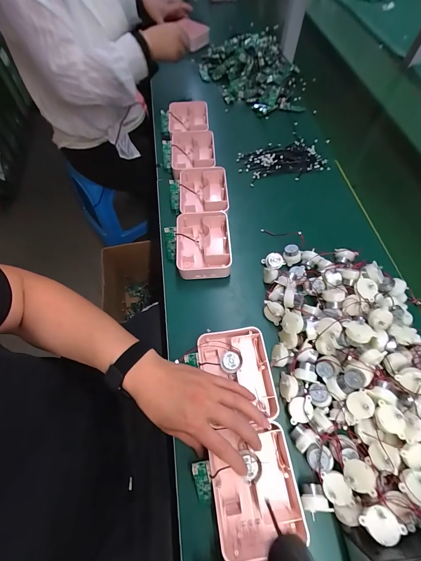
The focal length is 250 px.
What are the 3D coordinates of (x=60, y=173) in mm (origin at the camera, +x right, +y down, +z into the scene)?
(-765, -547, 1295)

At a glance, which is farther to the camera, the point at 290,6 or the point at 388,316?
the point at 290,6

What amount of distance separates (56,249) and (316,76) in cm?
151.3

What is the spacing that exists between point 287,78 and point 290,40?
9.4 centimetres

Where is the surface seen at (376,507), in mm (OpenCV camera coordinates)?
(182, 251, 280)

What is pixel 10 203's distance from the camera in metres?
1.465

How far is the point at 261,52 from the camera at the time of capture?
2.351 ft

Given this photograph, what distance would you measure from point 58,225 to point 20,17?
1046mm

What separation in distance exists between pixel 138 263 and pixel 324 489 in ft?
3.417

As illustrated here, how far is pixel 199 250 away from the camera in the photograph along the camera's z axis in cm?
50.0

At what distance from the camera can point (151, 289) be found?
47.75 inches

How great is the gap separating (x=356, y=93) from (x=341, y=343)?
1004 millimetres

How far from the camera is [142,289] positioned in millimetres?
1210

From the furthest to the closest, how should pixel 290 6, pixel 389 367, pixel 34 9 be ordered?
pixel 290 6 > pixel 34 9 > pixel 389 367

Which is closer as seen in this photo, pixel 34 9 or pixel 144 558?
pixel 144 558

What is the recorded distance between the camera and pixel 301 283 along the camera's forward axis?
0.452 metres

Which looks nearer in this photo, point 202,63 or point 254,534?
point 254,534

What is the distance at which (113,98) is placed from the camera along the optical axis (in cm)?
67.3

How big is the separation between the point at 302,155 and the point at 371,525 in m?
0.647

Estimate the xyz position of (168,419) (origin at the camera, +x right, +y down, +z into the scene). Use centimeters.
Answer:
(-4.9, 16.2, 29.5)

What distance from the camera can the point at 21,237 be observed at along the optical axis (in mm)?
1495

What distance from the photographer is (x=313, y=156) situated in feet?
1.963

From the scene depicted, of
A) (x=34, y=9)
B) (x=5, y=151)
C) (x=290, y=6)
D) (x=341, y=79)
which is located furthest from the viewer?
(x=5, y=151)
